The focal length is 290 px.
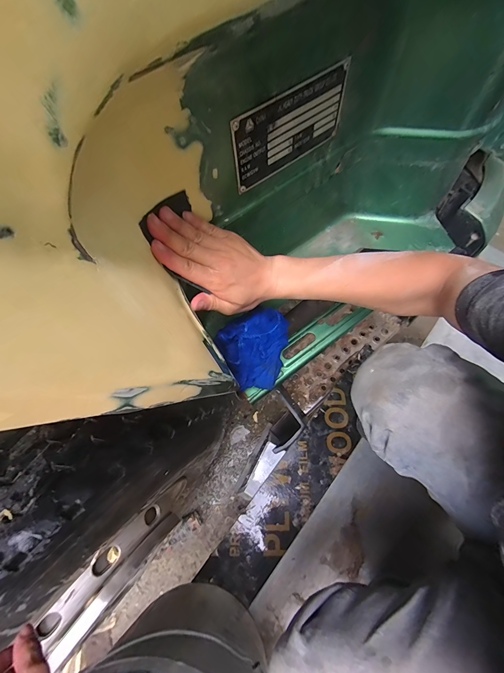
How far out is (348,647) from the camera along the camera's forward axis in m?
0.261

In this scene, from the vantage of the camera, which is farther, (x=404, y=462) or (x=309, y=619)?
(x=404, y=462)

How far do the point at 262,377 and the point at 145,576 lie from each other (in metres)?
1.256

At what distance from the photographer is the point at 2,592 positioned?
0.389 metres

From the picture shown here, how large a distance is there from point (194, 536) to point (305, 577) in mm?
841

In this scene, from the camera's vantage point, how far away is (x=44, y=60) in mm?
121

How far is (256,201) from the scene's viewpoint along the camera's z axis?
387 mm

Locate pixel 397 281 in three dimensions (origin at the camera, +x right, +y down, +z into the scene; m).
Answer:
(0.174, -0.066, 0.351)

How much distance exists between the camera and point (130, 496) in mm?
540

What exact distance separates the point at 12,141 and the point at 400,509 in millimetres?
773

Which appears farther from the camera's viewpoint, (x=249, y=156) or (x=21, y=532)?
(x=21, y=532)

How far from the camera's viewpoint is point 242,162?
329 mm

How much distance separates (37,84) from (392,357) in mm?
361

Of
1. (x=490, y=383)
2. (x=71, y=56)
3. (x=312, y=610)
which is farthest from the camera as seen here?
(x=490, y=383)

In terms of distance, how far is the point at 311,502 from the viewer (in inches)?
24.14

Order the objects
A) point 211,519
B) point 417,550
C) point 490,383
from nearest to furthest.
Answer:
point 490,383, point 417,550, point 211,519

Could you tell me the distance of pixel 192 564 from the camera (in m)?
1.205

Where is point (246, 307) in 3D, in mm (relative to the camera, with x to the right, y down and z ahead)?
(-7, -38, 383)

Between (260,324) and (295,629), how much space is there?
0.331 meters

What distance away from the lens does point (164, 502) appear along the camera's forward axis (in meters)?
0.824

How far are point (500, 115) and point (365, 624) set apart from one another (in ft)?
2.181

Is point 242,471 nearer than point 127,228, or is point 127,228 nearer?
point 127,228

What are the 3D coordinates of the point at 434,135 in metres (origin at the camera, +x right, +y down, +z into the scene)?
(0.263, -0.289, 0.420)
